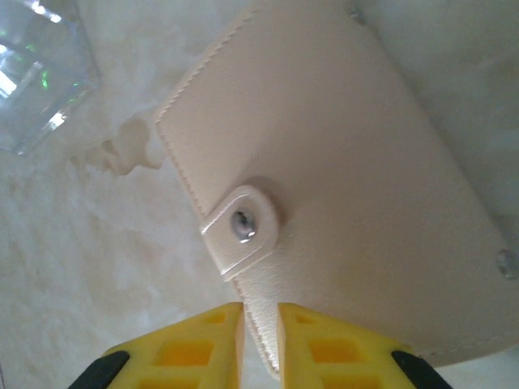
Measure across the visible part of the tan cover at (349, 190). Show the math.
Actual span ~ 7.1 cm
Opposite edges: (214, 259), (442, 144)
Span in the image = sqrt((442 - 214)**2 + (259 - 144)**2) = 255 px
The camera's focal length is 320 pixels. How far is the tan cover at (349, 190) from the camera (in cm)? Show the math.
Depth = focal length * actual span / span in the image = 320 * 7.1 / 255 = 8.9 cm
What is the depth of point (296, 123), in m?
0.086
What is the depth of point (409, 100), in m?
0.078
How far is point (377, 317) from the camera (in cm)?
8.4
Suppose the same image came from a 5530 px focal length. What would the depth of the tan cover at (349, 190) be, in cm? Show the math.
Depth = focal length * actual span / span in the image = 5530 * 7.1 / 255 = 154.0 cm
